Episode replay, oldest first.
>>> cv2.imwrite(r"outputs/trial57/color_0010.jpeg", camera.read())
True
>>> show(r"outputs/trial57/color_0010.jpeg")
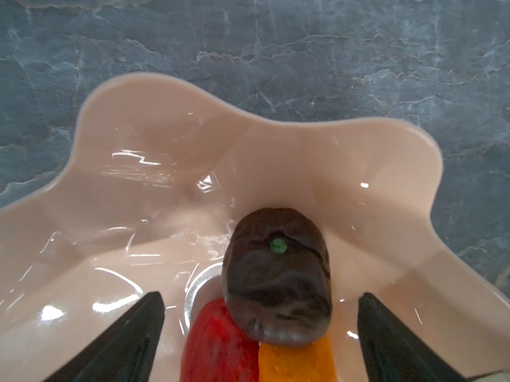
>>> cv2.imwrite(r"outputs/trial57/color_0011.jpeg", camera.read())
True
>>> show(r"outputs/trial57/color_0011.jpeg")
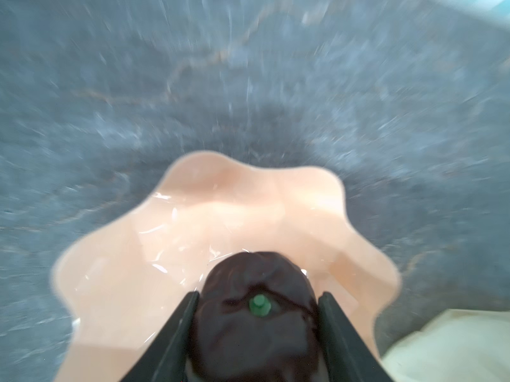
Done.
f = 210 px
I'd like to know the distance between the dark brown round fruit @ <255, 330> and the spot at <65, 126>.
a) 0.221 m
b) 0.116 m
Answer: a
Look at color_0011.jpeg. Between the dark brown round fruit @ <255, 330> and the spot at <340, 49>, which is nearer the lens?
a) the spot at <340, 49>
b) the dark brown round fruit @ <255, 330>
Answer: b
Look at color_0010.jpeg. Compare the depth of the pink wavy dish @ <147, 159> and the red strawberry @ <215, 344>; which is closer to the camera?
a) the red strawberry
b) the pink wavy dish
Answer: b
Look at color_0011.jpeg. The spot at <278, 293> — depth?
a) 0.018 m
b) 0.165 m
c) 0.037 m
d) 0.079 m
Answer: d
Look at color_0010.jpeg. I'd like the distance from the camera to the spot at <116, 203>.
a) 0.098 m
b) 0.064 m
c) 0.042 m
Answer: a
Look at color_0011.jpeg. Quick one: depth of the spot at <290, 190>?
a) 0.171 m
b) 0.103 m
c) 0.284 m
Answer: a
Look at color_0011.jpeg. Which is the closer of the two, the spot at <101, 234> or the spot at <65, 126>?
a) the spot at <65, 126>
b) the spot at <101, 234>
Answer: b
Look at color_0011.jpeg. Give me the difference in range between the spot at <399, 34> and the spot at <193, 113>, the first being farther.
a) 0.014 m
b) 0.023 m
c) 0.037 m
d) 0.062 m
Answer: c
